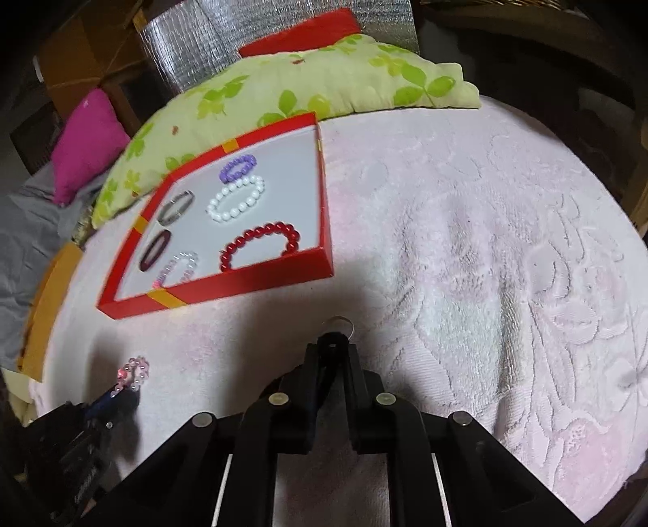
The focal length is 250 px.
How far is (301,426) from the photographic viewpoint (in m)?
0.070

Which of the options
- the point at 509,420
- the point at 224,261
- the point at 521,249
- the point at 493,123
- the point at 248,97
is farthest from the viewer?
the point at 248,97

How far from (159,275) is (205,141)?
0.270 metres

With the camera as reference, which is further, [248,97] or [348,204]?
[248,97]

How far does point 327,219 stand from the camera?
0.598ft

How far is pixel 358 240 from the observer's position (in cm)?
18.0

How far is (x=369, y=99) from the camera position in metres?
0.301

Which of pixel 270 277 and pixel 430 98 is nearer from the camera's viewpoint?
pixel 270 277

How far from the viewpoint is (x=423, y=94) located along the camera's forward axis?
0.280 m

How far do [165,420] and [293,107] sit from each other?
420 millimetres

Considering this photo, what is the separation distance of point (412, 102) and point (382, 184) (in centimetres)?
23.1

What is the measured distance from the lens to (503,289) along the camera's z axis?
0.434 feet

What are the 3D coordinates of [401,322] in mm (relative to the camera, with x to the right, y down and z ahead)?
(42, 21, 138)

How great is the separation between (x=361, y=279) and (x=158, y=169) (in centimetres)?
46.0

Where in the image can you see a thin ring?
(339, 323)

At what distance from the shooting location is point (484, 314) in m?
0.128

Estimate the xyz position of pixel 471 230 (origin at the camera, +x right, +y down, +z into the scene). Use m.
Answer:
(0.109, -0.042, 0.164)

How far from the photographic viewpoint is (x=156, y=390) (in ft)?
0.492
